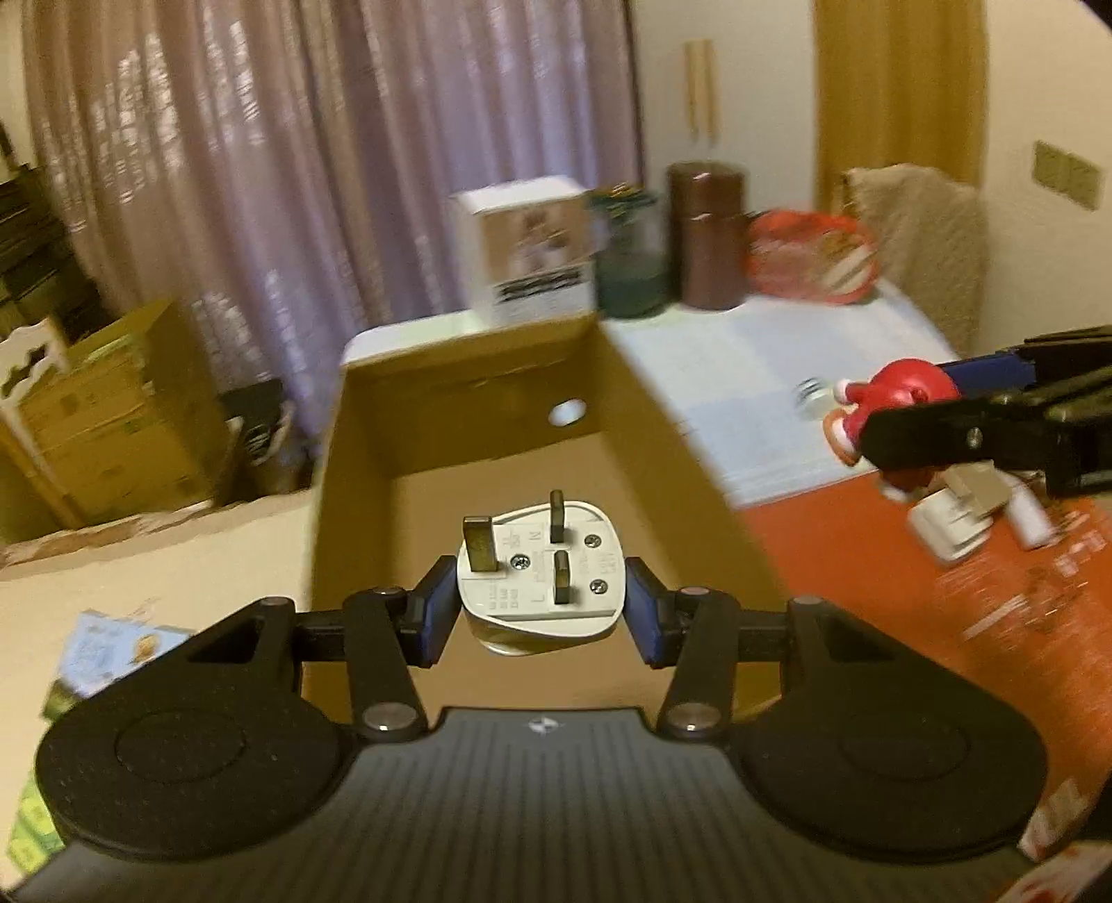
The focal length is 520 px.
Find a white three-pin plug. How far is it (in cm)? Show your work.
Pixel: (538, 580)
Edges: (459, 593), (623, 554)
Size in the image = √((623 − 459)² + (593 − 554)²) = 169 px
Actual size ≈ 4.7 cm
Depth = focal length × actual size ÷ size in the image = 520 × 4.7 ÷ 169 = 14.5 cm
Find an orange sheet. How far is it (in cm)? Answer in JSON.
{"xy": [869, 590], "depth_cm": 32.5}
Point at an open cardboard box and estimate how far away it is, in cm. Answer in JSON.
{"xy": [361, 444], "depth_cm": 40.0}
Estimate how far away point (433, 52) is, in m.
1.098
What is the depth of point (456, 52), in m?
1.098
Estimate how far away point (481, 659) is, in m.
0.328
